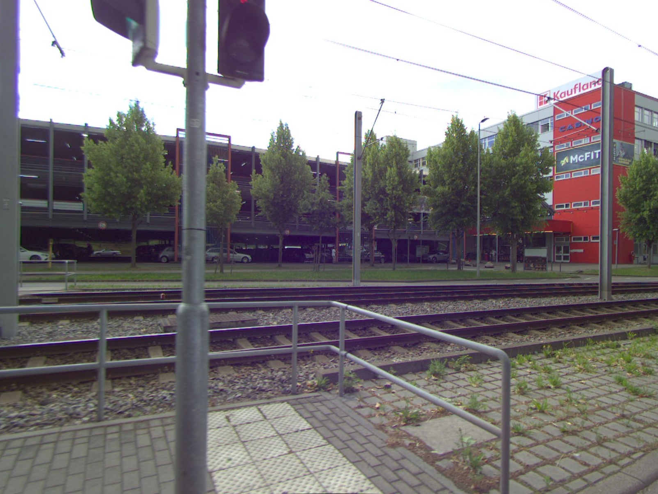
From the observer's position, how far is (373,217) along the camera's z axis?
31.3 meters

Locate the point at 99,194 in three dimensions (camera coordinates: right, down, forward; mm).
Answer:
(-15445, -3409, 27503)

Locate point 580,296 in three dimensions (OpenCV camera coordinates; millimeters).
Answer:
(8060, 1525, 12853)

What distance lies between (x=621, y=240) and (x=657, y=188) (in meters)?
13.9

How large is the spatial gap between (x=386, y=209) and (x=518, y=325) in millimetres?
23052

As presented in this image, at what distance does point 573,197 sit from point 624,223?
13228mm

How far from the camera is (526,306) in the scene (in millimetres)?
9975

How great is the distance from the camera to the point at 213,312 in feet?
29.3

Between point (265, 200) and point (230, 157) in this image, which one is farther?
point (230, 157)

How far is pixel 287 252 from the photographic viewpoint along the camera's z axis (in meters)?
50.8

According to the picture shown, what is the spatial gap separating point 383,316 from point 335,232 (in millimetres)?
36543

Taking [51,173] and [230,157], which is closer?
[51,173]

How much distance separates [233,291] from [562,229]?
5731 cm

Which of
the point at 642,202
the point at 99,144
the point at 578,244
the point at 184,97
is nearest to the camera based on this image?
the point at 184,97

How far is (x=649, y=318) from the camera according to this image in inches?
323

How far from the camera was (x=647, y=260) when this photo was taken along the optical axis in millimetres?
48403

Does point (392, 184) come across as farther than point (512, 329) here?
Yes

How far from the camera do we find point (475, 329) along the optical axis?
22.7ft

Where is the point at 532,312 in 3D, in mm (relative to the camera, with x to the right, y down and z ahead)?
(4828, 1489, 9521)

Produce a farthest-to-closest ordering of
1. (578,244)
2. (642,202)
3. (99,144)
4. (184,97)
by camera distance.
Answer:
(578,244) > (642,202) > (99,144) > (184,97)

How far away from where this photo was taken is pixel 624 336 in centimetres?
671

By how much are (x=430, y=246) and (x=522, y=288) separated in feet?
131

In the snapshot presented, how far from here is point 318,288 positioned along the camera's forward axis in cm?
1379
